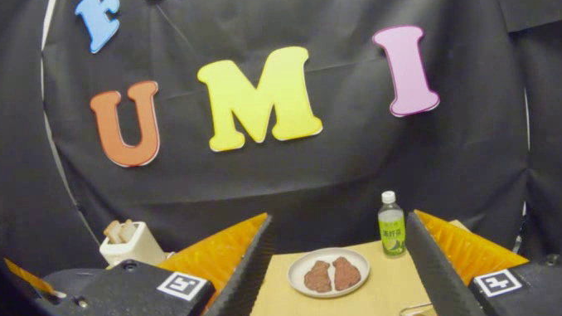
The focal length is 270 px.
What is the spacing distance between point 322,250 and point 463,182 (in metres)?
0.546

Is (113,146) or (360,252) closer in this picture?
(360,252)

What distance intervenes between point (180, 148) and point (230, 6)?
548mm

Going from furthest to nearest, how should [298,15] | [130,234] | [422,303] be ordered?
1. [298,15]
2. [130,234]
3. [422,303]

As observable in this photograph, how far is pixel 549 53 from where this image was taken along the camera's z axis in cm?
43.9

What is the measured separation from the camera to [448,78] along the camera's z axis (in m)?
0.701

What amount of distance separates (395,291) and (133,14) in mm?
1231

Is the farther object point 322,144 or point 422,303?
point 322,144

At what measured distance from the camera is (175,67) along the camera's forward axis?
782mm

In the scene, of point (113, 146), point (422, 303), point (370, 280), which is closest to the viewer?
point (422, 303)

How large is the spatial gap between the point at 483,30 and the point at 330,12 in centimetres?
55.9

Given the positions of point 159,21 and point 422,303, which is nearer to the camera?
point 422,303

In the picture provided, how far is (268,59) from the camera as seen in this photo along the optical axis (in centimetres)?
76.5

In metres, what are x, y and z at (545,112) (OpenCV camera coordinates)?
(0.863, -0.124, 0.536)

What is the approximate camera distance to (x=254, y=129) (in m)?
0.802

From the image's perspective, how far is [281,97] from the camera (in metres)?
0.781

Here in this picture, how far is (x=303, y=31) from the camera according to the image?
738mm

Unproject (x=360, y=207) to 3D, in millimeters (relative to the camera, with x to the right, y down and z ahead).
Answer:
(247, 187, 812)

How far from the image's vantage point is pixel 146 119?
0.814 metres

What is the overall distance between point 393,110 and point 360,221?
1.367 ft

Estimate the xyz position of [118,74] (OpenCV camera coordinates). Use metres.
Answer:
(-0.600, -0.294, 0.778)

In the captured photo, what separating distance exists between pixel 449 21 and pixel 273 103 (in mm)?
681

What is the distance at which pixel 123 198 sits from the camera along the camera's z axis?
2.833 ft
